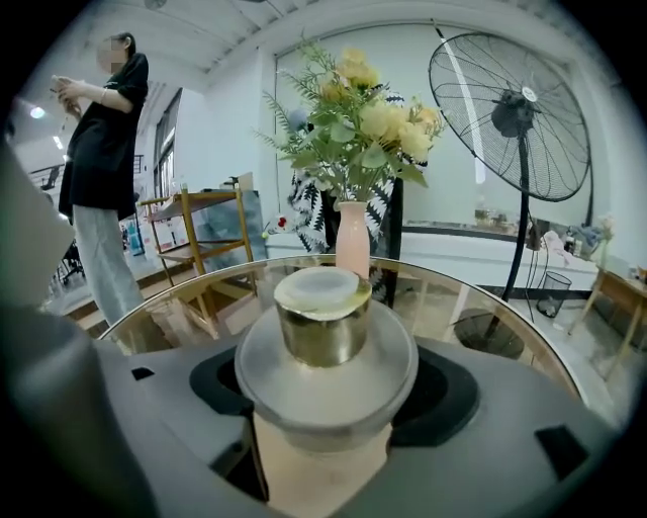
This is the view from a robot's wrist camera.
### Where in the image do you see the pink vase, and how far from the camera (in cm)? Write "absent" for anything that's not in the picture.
x=353, y=238, 22.6 cm

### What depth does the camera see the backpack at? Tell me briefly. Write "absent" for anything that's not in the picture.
absent

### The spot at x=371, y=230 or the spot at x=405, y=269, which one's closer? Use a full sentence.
Looking at the spot at x=405, y=269 and the spot at x=371, y=230, the camera sits closer to the spot at x=405, y=269.

